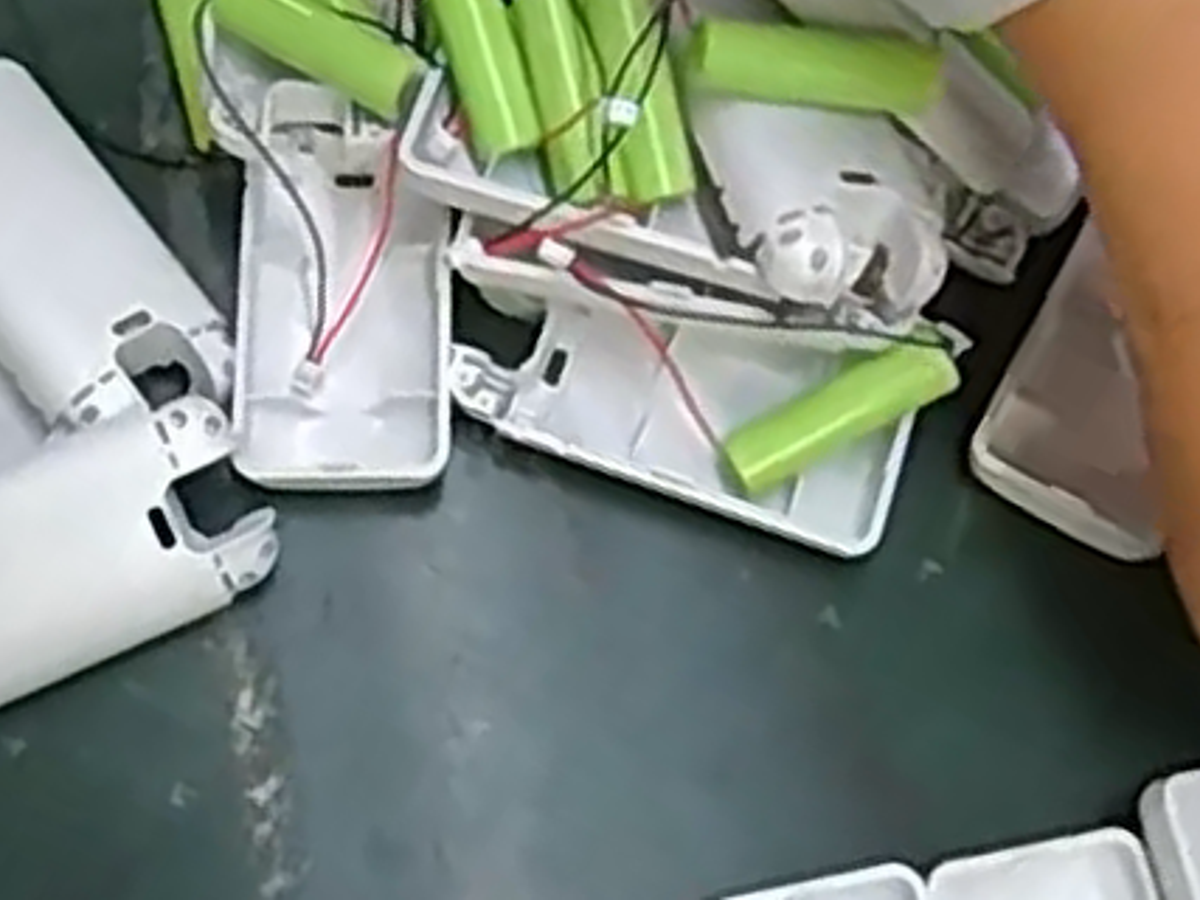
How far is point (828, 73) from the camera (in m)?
0.34
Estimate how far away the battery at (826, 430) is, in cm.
36.1
